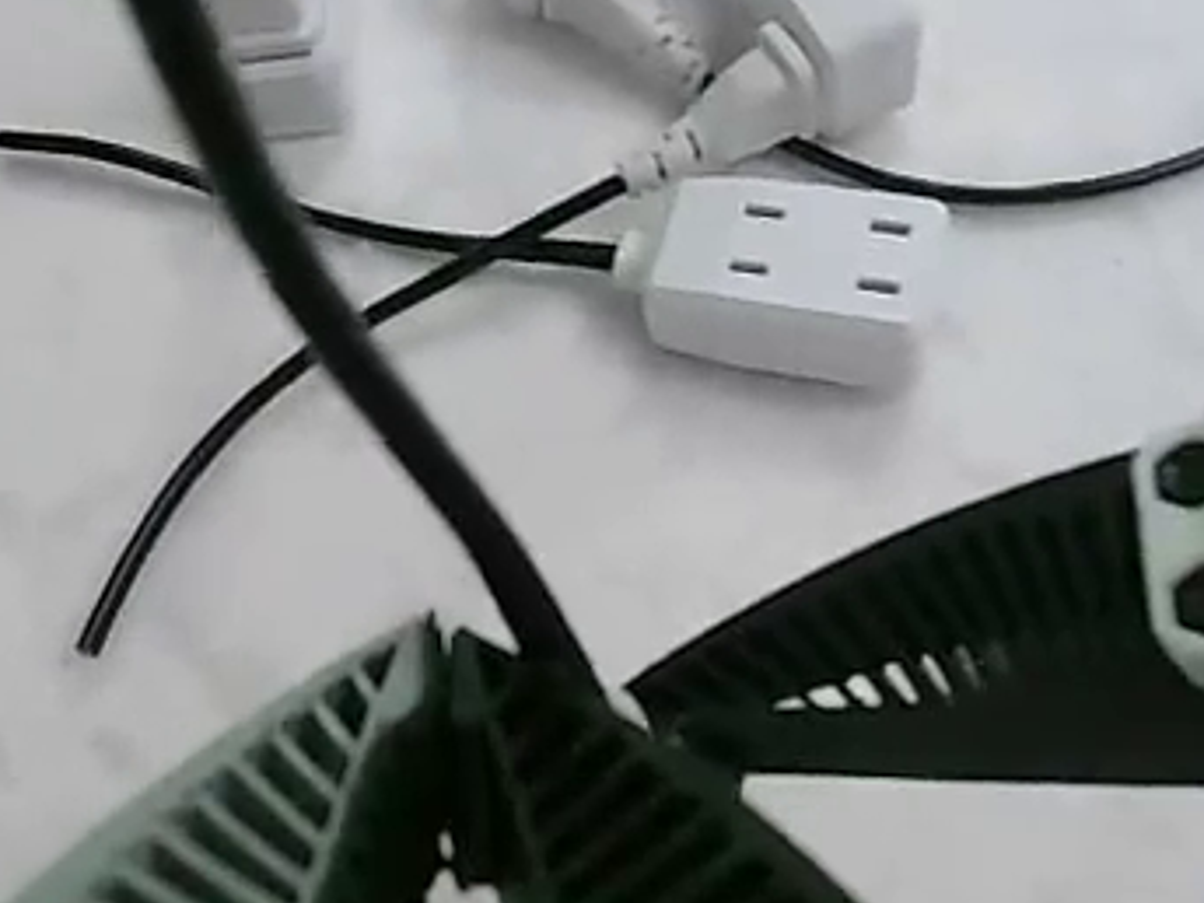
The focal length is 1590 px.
Query: length the empty socket please
No need to be exact. Answer in a sentence.
Result: Taking its longest dimension, the empty socket measures about 50mm.
Query: How far does the camera sit from the empty socket? No need to be exact. Answer in a sentence.
Result: The estimated depth of the empty socket from the camera is 245mm.
Query: Would a 10mm slot accommodate the empty socket widthwise?
Result: Nope
